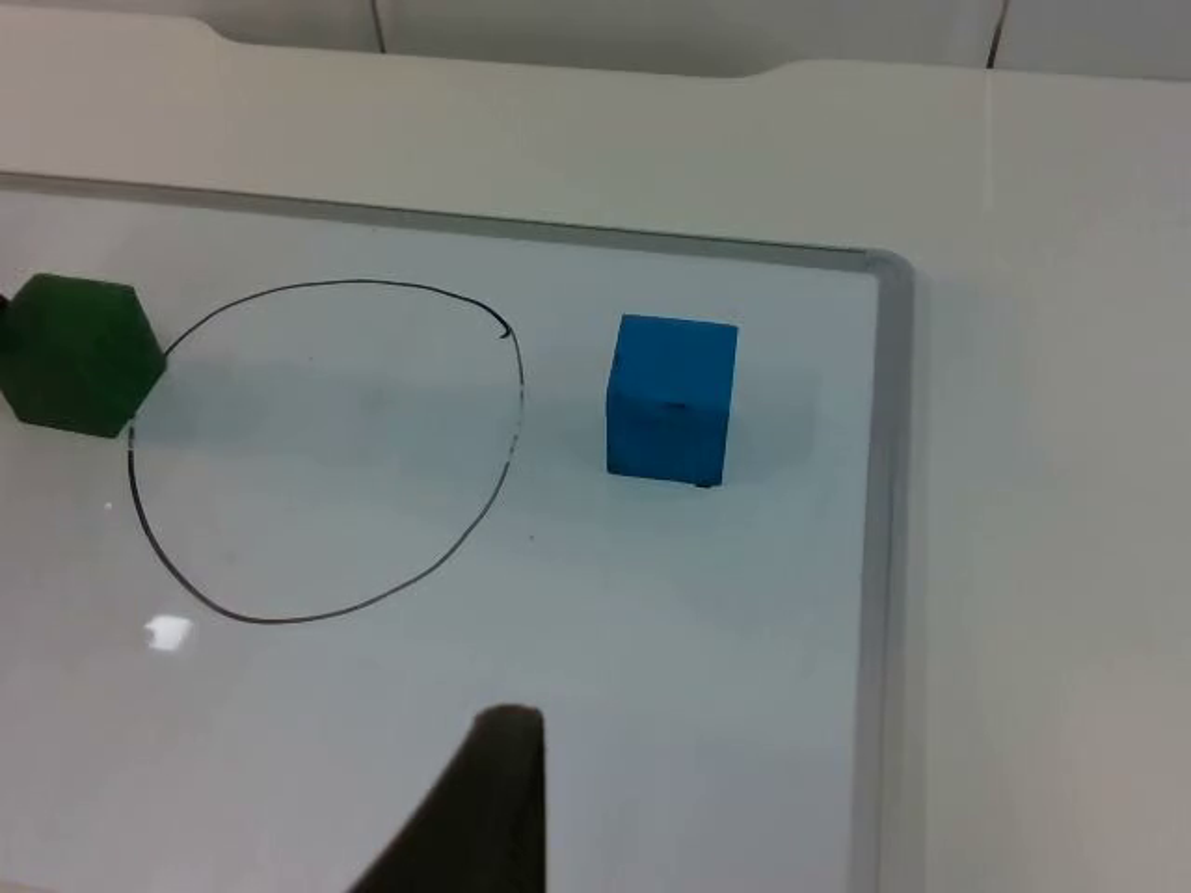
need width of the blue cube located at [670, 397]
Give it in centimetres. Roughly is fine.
Just about 5 cm.
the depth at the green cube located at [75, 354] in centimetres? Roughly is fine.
Somewhere near 48 cm.
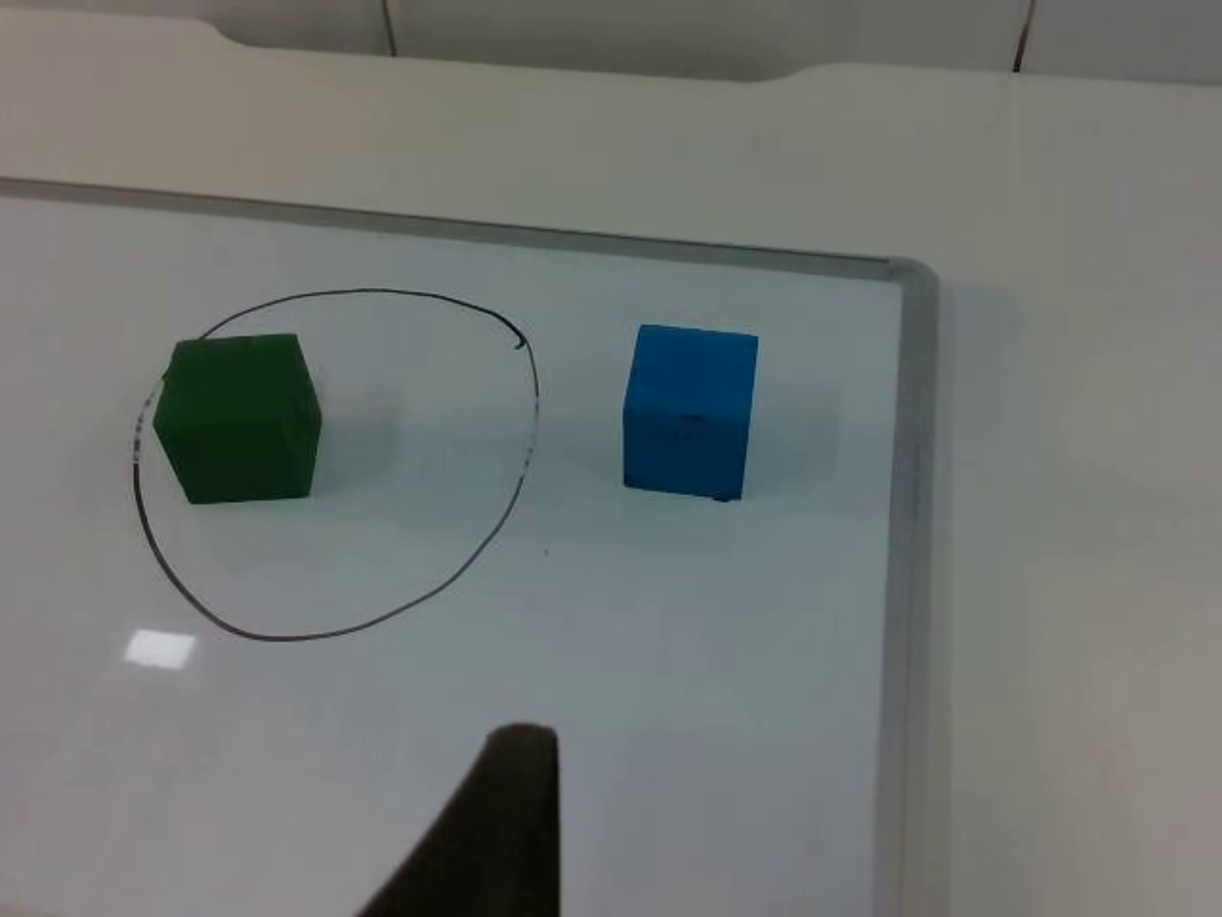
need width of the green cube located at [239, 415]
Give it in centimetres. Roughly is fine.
Just about 7 cm.
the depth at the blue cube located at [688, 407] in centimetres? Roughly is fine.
Somewhere near 44 cm.
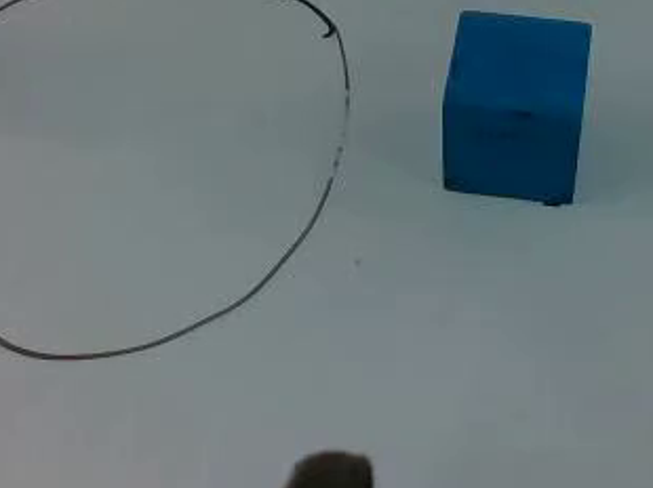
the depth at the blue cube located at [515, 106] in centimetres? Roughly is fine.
Somewhere near 44 cm.
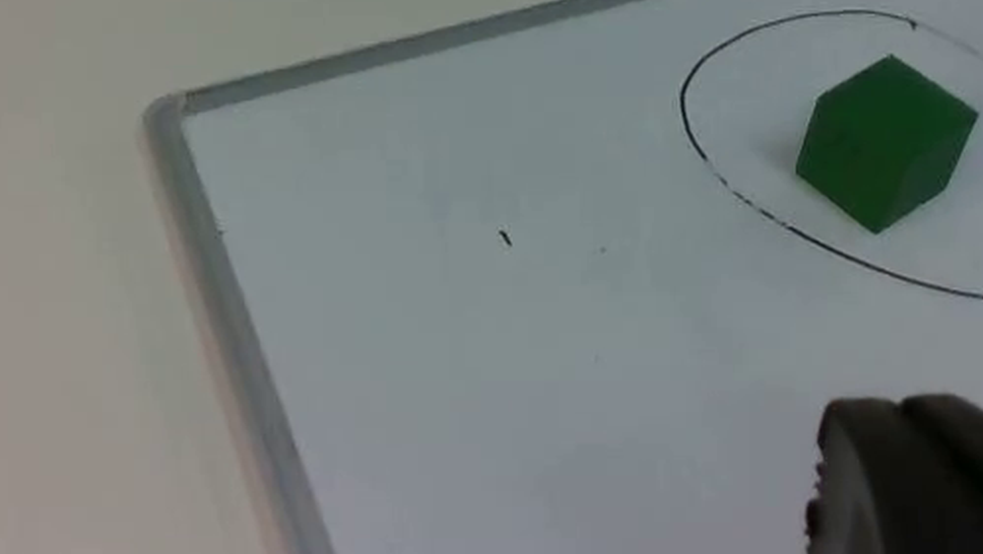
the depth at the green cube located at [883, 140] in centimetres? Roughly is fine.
Somewhere near 53 cm.
